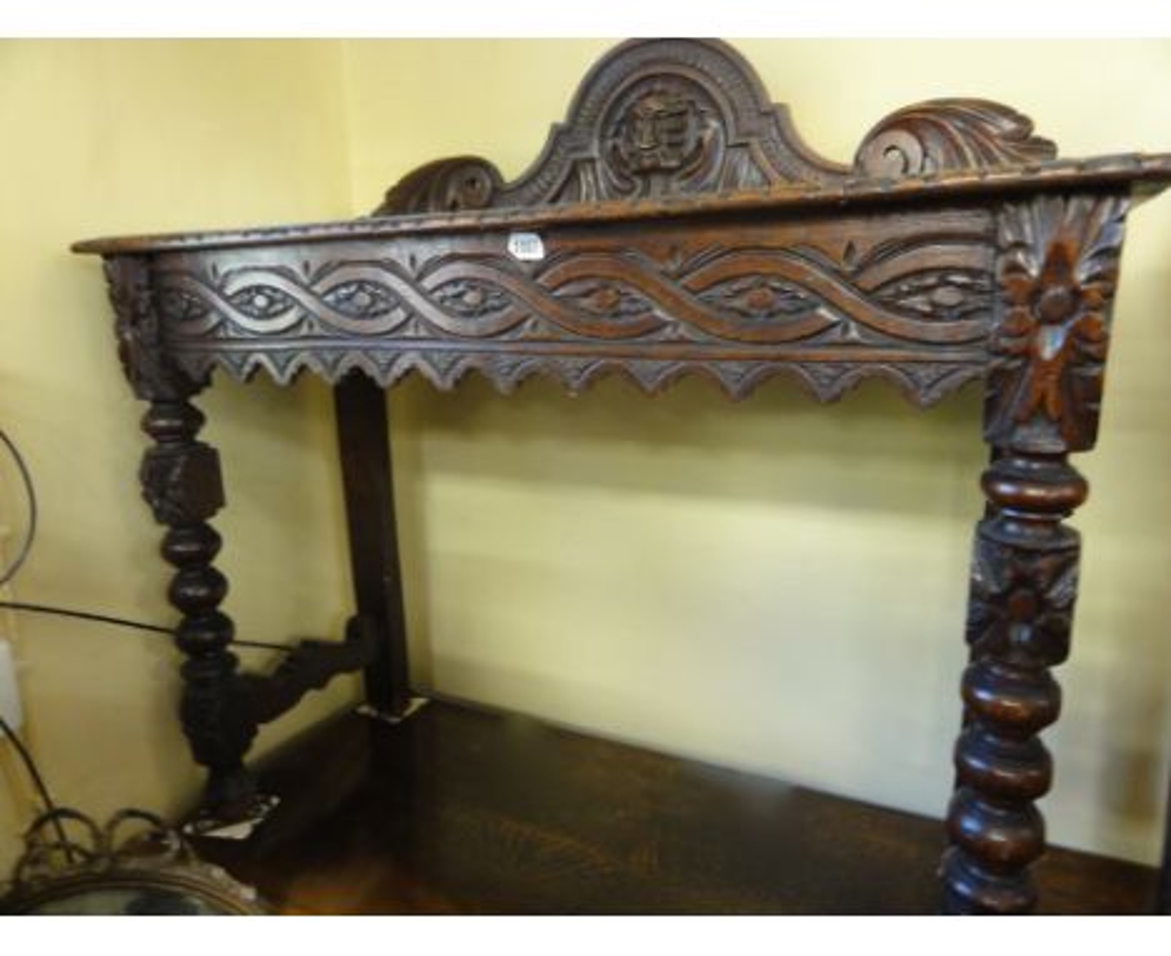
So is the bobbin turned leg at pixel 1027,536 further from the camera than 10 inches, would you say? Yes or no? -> Yes.
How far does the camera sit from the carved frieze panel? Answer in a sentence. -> From the viewpoint of this photo, the carved frieze panel is 31.7 inches away.
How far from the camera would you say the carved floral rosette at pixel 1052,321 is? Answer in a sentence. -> The z-distance from the camera to the carved floral rosette at pixel 1052,321 is 26.3 inches.
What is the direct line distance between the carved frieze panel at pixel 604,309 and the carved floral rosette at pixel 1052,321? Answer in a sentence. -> The 3D distance between the carved frieze panel at pixel 604,309 and the carved floral rosette at pixel 1052,321 comes to 13.5 inches.
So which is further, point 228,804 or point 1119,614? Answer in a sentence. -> As for point 228,804 and point 1119,614, the farther away is point 228,804.
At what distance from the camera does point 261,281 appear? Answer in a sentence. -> From the viewpoint of this photo, point 261,281 is 37.8 inches away.
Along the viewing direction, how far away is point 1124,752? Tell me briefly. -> The depth at point 1124,752 is 42.2 inches.
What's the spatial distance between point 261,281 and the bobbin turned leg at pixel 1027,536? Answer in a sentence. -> Measured point to point, point 261,281 and the bobbin turned leg at pixel 1027,536 are 29.2 inches apart.
